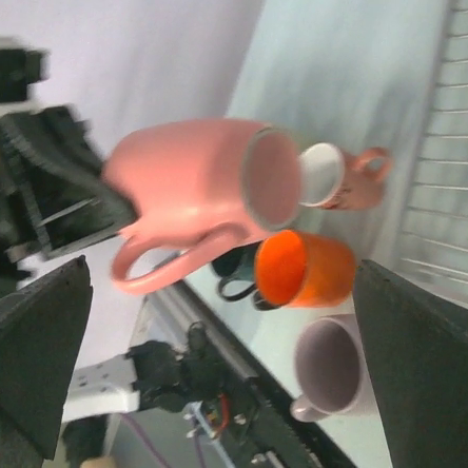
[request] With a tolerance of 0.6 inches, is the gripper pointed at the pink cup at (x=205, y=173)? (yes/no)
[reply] No.
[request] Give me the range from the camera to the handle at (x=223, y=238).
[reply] Approx. 9 inches.
